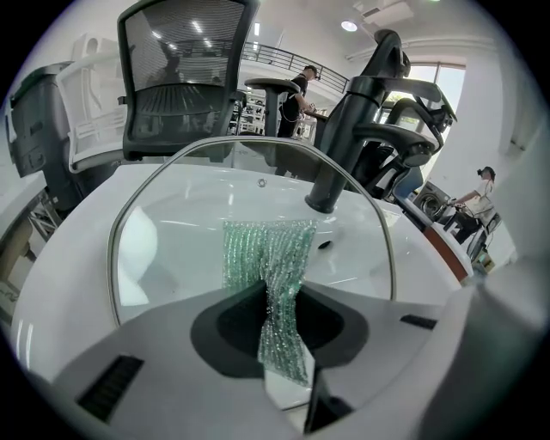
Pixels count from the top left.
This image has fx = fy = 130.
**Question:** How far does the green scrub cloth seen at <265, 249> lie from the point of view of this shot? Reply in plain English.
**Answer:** I'd estimate 102 millimetres.

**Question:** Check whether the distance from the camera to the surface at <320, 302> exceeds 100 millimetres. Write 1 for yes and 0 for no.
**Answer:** 0

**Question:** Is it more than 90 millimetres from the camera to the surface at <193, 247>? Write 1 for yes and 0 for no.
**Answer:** 1

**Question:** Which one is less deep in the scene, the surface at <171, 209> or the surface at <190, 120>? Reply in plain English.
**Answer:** That would be the surface at <171, 209>.

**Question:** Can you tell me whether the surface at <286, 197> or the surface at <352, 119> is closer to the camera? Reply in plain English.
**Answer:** It's the surface at <352, 119>.

